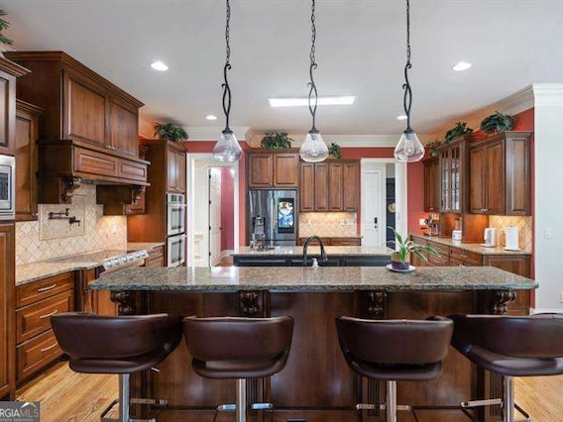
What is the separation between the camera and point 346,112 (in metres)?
4.86

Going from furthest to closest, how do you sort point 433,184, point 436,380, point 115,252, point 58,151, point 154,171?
point 433,184 > point 154,171 > point 115,252 > point 58,151 > point 436,380

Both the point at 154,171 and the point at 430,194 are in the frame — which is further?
the point at 430,194

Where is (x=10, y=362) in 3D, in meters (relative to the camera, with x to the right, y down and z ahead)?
(-1.89, 1.06, 2.37)

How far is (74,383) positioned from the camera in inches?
109

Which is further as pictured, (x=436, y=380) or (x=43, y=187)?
(x=43, y=187)

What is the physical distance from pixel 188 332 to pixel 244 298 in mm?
460

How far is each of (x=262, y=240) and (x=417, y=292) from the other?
9.79ft

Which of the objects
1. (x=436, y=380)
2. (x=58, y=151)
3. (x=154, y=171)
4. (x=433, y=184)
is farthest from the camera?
(x=433, y=184)

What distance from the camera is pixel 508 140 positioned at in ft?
13.1

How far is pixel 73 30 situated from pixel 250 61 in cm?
147

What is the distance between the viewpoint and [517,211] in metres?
4.01

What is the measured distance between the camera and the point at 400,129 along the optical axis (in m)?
5.96

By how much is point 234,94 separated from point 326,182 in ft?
8.78

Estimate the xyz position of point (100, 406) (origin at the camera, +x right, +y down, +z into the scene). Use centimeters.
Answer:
(-132, 143, 244)

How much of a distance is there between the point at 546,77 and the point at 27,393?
5820 mm

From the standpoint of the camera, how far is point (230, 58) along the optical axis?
10.4 ft

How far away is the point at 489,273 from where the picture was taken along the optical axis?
6.85ft

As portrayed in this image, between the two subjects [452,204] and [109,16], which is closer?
[109,16]

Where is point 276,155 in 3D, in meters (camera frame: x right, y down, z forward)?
(-0.09, -1.01, 5.90)

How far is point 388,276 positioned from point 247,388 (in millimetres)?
1115

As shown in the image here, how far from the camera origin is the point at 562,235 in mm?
3860

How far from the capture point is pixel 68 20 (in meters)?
2.58
